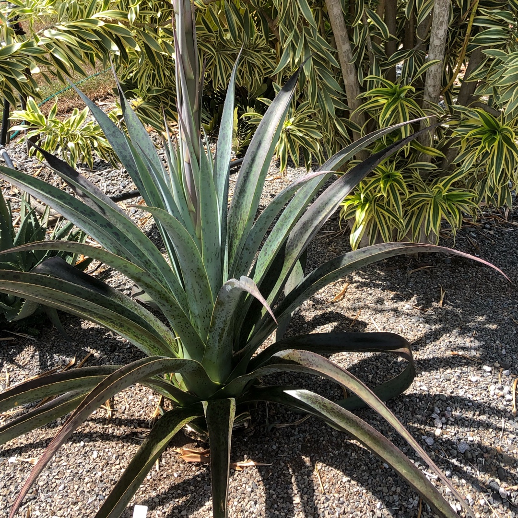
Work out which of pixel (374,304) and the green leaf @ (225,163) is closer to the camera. The green leaf @ (225,163) is closer.
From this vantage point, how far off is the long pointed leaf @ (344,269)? 2.32 m.
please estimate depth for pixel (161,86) 3.62 m or so.
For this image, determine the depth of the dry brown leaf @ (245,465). Estimated at 2.46 m.
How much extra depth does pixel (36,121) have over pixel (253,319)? By about 1.08 m.
